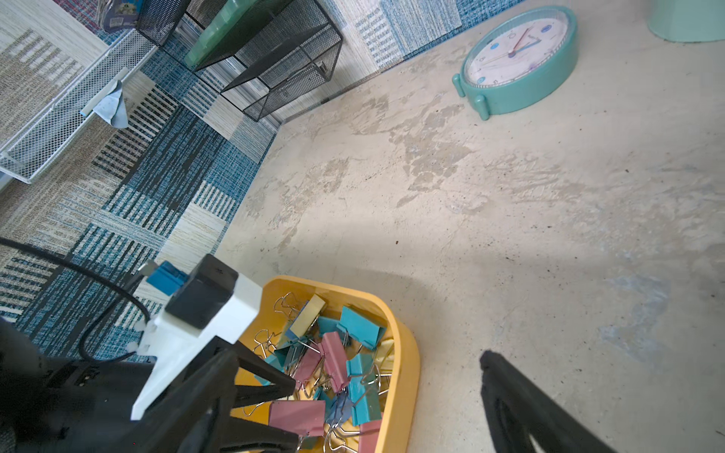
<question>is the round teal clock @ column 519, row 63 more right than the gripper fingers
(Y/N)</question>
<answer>Y</answer>
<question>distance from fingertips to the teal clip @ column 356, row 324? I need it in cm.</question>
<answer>around 19.8 centimeters</answer>
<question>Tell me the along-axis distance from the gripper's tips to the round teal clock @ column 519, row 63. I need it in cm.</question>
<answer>around 29.4 centimeters</answer>
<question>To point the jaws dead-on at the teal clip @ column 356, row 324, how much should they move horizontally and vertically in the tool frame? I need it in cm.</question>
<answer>0.4 centimeters to the left / 13.3 centimeters down</answer>
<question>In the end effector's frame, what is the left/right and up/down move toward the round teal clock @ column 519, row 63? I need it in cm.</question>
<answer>19.2 centimeters to the right / 11.3 centimeters up</answer>
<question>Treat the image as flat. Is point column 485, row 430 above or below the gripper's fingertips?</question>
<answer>below</answer>
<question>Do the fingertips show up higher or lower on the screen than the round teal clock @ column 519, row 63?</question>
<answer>lower</answer>
